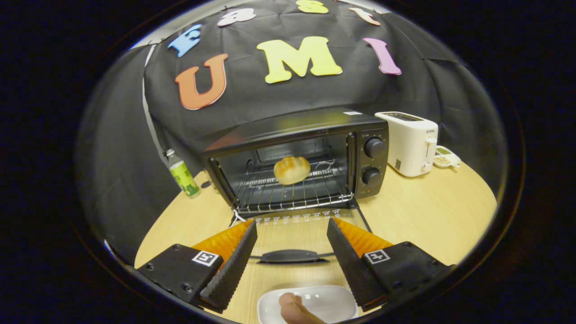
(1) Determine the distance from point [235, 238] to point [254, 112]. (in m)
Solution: 0.58
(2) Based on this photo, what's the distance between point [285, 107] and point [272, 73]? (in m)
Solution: 0.20
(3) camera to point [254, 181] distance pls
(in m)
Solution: 0.36
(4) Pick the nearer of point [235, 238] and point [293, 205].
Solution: point [235, 238]
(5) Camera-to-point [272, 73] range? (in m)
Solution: 0.50
